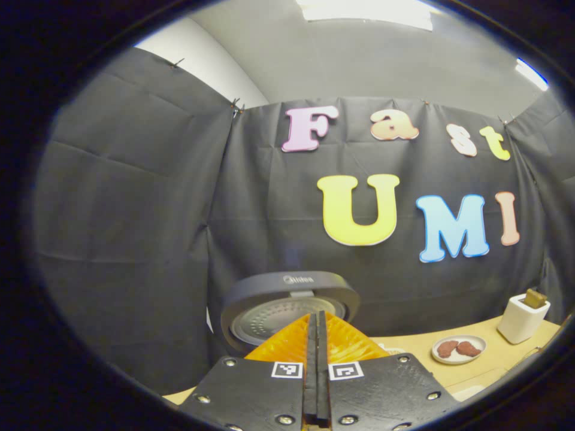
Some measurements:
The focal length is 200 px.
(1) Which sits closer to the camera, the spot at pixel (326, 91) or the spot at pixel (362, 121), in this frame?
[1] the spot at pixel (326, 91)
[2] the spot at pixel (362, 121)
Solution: 2
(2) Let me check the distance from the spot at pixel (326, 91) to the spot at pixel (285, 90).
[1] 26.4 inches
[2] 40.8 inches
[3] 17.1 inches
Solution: 1
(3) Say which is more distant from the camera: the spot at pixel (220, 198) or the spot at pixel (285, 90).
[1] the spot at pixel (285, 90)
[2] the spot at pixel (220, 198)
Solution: 1
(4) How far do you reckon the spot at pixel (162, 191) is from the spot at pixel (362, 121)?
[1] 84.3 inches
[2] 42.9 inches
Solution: 2
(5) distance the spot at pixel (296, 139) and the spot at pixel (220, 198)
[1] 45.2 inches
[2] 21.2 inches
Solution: 2
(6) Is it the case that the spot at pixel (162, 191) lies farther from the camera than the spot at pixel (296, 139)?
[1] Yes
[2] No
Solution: 2
